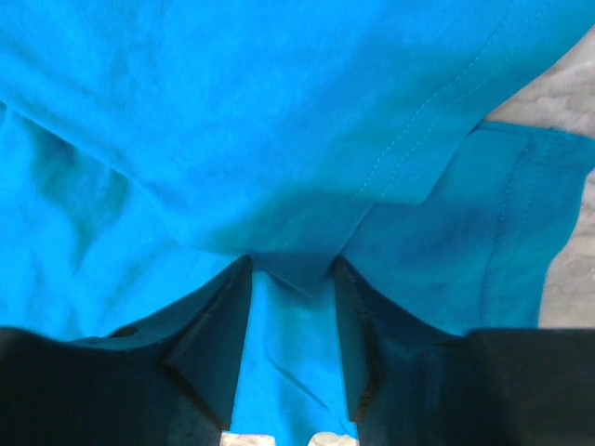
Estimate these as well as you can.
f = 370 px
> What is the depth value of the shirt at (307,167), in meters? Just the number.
0.126
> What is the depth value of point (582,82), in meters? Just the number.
0.106
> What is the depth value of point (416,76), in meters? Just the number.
0.112
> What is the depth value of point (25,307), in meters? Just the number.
0.192
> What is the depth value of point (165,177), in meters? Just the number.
0.137
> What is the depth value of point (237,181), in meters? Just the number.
0.132
